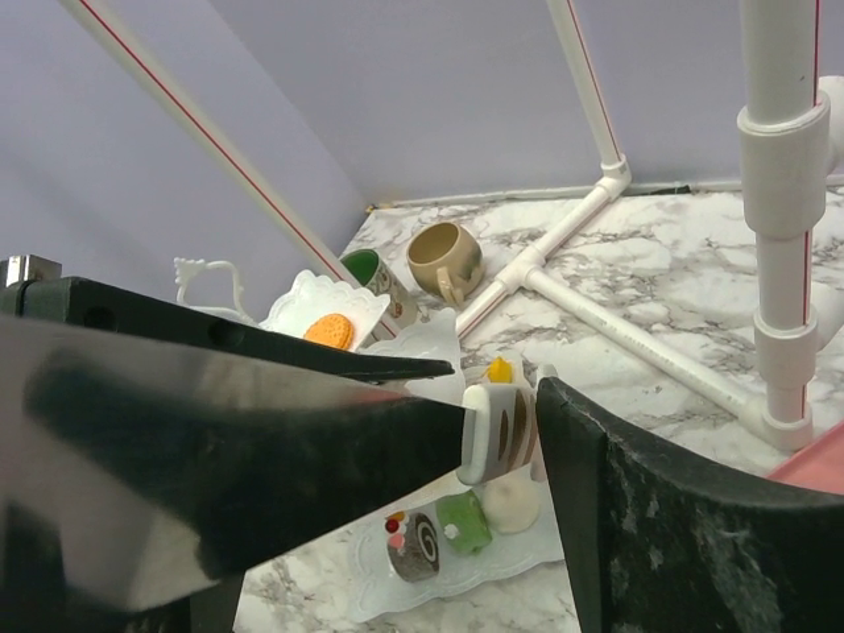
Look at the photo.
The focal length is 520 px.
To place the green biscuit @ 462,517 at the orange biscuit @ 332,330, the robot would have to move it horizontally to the left in the image.
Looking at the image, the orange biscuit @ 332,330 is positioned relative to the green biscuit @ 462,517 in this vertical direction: up.
